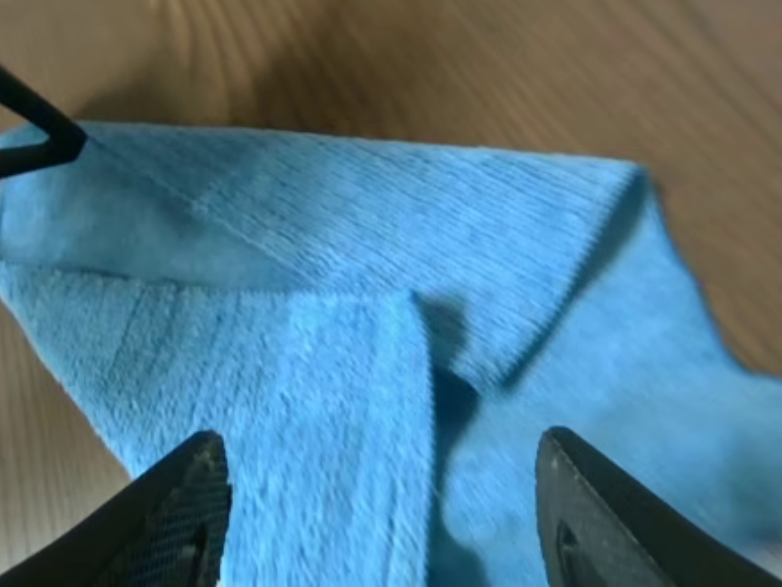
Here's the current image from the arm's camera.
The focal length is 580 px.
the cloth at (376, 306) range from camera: 0.221 m.
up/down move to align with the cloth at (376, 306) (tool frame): Down 0.036 m.
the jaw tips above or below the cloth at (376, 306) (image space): Below.
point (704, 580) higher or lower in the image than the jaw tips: Lower.
